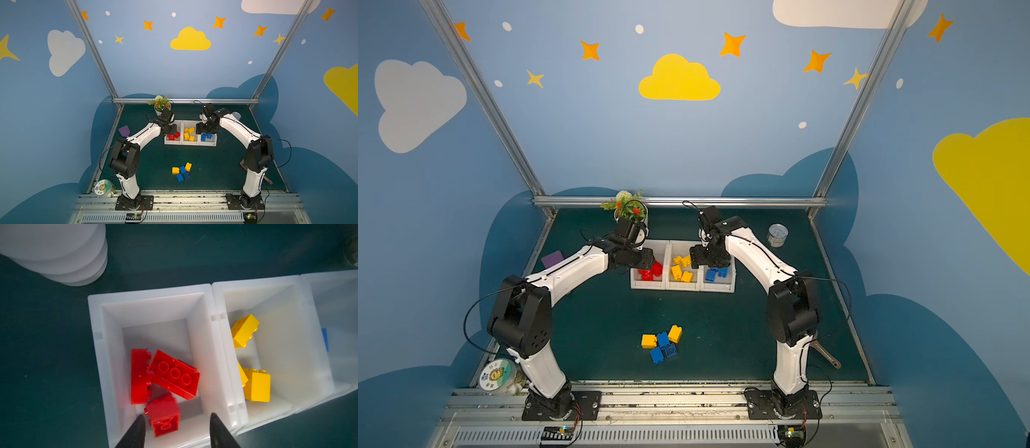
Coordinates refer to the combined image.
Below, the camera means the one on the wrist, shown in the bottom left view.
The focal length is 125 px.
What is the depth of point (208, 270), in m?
0.22
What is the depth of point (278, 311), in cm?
17.2
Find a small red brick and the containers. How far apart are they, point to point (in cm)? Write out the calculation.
Small red brick: pixel (163, 414), depth ≈ 14.6 cm
Containers: pixel (149, 294), depth ≈ 12.3 cm
Difference across the image ≈ 12.2 cm
Depth difference = 14.6 − 12.3 = 2.3 cm
Total distance = √(difference across the image² + depth difference²) = √(12.2² + 2.3²) = 12.4 cm
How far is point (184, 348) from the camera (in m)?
0.20
